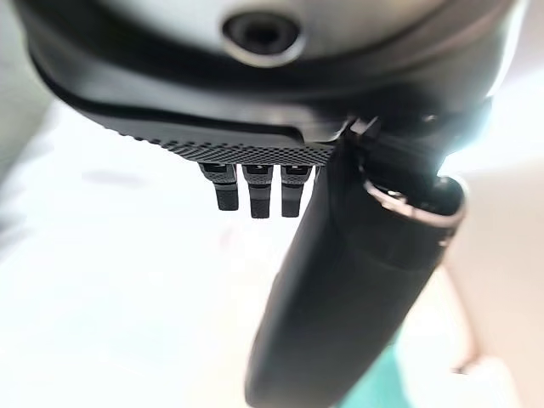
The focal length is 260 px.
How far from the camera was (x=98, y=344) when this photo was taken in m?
0.170

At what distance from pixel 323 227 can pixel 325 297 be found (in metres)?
0.017

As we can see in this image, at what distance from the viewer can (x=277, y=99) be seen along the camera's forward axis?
5.0 centimetres

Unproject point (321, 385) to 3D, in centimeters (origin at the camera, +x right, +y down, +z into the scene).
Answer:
(1.1, 4.8, 7.3)

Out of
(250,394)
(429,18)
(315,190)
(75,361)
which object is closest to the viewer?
(429,18)

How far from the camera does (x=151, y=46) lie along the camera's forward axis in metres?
0.043

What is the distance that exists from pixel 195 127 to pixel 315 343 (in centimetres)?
6.1

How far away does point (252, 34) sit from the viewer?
0.042m

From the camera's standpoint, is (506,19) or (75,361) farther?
(75,361)

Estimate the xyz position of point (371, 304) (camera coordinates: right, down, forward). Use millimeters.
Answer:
(20, 21, 59)

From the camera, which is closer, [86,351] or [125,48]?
[125,48]

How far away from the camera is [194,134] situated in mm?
66

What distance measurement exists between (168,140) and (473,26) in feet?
0.226

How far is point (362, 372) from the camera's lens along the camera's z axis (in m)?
0.071

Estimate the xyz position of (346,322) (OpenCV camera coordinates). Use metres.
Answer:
(0.015, 0.026, 0.062)

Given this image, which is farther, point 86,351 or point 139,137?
point 86,351

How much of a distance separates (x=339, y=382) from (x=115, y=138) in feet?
1.006

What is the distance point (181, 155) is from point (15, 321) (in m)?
0.190

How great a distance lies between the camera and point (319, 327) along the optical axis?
0.209 feet

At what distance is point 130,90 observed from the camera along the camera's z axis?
50 mm

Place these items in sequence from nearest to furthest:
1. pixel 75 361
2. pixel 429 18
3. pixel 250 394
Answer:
1. pixel 429 18
2. pixel 250 394
3. pixel 75 361

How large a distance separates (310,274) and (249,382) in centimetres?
4.9

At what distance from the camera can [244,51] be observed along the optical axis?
0.043m
